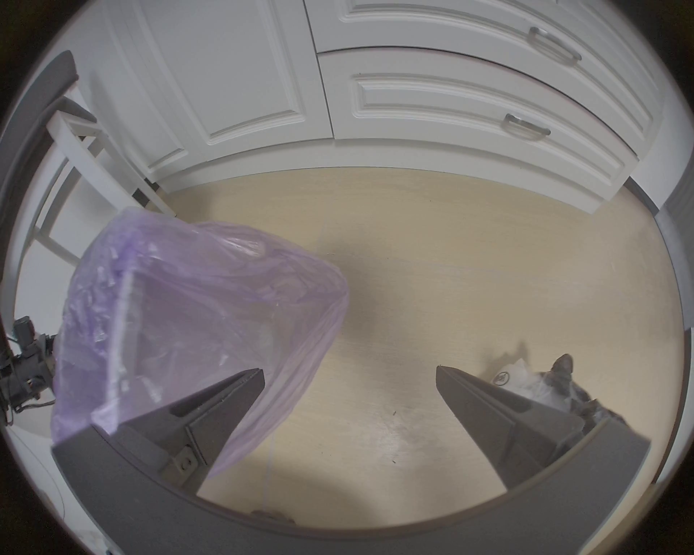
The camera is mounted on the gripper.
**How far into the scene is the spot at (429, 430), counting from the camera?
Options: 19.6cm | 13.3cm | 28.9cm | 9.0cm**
19.6cm

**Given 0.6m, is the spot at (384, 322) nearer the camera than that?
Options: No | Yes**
Yes

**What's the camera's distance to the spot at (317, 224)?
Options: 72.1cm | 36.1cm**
36.1cm

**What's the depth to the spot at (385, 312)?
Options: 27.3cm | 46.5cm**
27.3cm

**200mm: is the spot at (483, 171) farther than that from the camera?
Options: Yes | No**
Yes

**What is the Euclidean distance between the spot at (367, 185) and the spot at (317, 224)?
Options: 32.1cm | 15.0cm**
15.0cm

